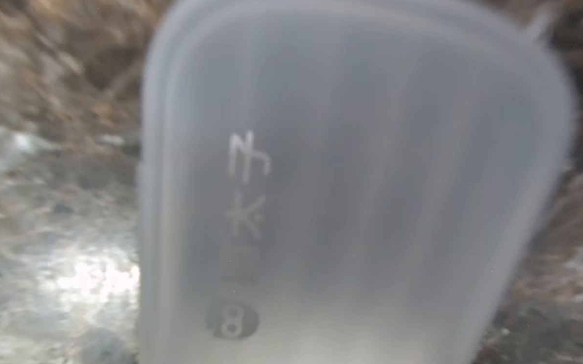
Based on this photo, what's the distance between the point at (36, 130) and the point at (138, 281) in cm? Leave out the unit. -> 3.9
What's the 3D distance the point at (538, 289) to the point at (506, 293) in cm? Leave out the unit. -> 0.9
Give me the depth of the point at (519, 5). I need it in cm. Leave out the unit. -> 7.1
Depth to the point at (506, 293), please. I need it in cm. Leave out the unit. -> 8.7
Camera distance of the point at (38, 306) in cm? Leave out the unit. -> 8.5
Guess how far the point at (542, 158) is from the lens. I need it in cm. Leave out the unit. -> 7.8
From the point at (542, 158), how far is the point at (38, 306) in cm? Leave out the unit. -> 13.2
